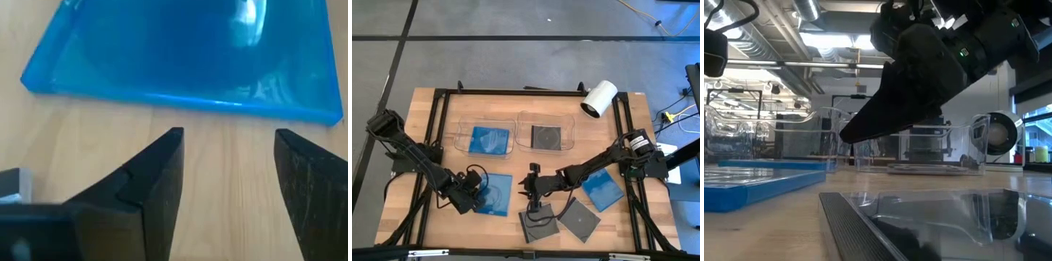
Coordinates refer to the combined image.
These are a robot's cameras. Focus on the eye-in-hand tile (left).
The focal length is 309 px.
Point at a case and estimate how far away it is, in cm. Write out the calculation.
Pixel: (185, 30)
Edge pixels: (56, 12), (331, 42)
Size in the image = sqrt((331 - 56)^2 + (42 - 12)^2) = 277 px
Physical size ≈ 18.2 cm
Distance = focal length * physical size / size in the image = 309 * 18.2 / 277 = 20.3 cm
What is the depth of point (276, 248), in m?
0.133
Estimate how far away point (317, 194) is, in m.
0.077
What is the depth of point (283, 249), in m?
0.133
